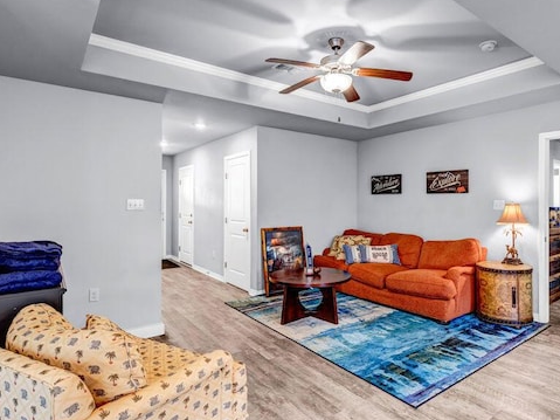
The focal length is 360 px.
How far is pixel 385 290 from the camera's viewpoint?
14.0 ft

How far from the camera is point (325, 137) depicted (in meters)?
5.71

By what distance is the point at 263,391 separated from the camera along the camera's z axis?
249 cm

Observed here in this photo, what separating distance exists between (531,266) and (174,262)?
22.3 feet

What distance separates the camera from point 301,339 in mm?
3367

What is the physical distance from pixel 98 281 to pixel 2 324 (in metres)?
1.79

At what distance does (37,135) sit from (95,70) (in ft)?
2.66

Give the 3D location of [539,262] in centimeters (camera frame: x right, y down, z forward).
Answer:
(288, 58, 368)

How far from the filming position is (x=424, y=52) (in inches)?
124

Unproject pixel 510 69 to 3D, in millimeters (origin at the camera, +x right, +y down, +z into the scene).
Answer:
(2303, -1402, 3360)

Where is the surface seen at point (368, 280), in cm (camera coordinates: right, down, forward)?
(115, 90, 448)

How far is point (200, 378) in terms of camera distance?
166cm

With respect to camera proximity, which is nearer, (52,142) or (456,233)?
(52,142)

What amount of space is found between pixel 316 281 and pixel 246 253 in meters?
1.96

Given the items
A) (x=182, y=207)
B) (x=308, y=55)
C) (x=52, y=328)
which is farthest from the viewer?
(x=182, y=207)

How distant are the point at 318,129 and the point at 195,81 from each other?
6.83 feet

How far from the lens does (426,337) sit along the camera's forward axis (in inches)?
130

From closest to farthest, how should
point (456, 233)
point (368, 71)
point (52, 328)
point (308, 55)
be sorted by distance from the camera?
point (52, 328), point (368, 71), point (308, 55), point (456, 233)

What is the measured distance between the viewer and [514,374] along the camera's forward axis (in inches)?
99.7

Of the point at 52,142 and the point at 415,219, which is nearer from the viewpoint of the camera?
the point at 52,142

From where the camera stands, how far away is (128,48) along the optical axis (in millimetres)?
3236

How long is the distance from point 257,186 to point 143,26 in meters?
2.53
